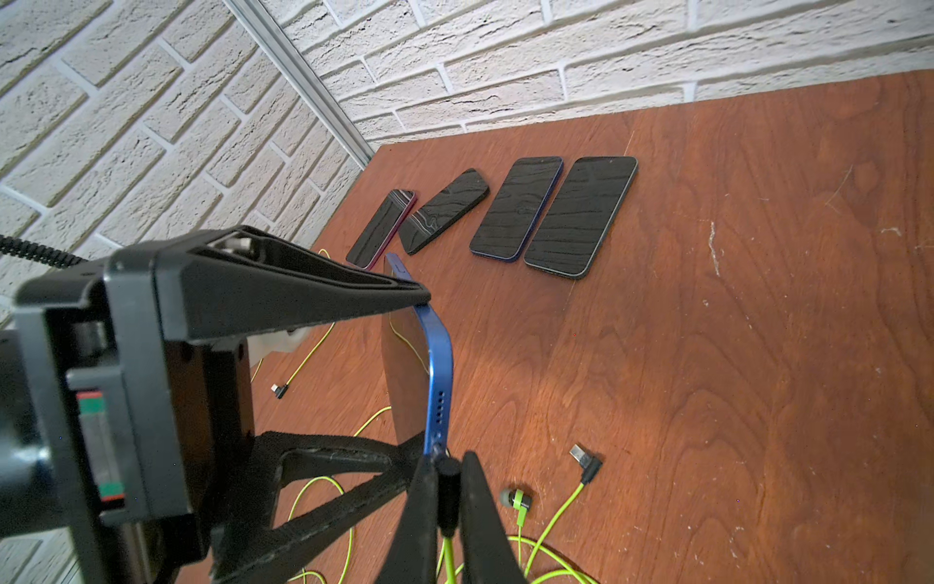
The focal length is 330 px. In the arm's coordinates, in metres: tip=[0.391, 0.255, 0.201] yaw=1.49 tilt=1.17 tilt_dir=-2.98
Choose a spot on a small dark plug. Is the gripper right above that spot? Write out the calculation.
Small dark plug: at (448, 481)
Where the gripper would land: (453, 474)
Gap right in the picture ~ 0.006 m
Gap up in the picture ~ -0.004 m
Picture right, in the arm's axes = (cos(yaw), sin(yaw)) = (cos(1.49), sin(1.49)) = (0.081, 0.997)
Picture up, in the arm's axes = (-sin(yaw), cos(yaw)) = (-0.997, 0.081)
Move = gap right * picture right + gap up * picture up = 0.006 * (0.081, 0.997) + (-0.004) * (-0.997, 0.081) = (0.004, 0.006) m
New position = tip + move = (0.391, 0.255) + (0.004, 0.006) = (0.395, 0.261) m
Length of the move = sqrt(0.004**2 + 0.006**2) = 0.007 m
Lined up (within 0.02 m)? 0.007 < 0.02, so yes
